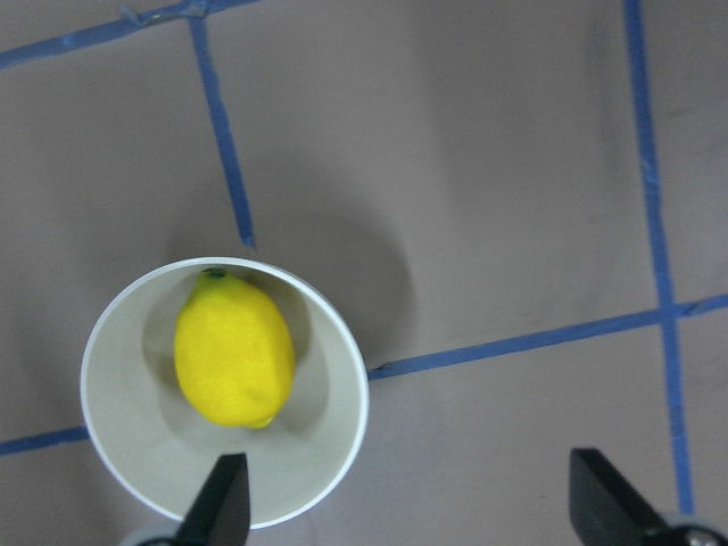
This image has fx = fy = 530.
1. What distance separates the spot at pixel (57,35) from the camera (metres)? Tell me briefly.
Measured from the camera, the spot at pixel (57,35) is 0.307 m away.
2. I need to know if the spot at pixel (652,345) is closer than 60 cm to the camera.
yes
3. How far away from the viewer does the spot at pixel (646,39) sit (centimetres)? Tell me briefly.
The z-distance from the camera to the spot at pixel (646,39) is 29.7 cm.
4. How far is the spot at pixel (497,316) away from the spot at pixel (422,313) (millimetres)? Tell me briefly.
Straight-line distance, the spot at pixel (497,316) to the spot at pixel (422,313): 47 mm.
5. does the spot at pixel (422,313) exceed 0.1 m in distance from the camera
yes
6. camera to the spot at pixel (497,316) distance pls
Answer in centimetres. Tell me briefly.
The camera is separated from the spot at pixel (497,316) by 33.2 cm.
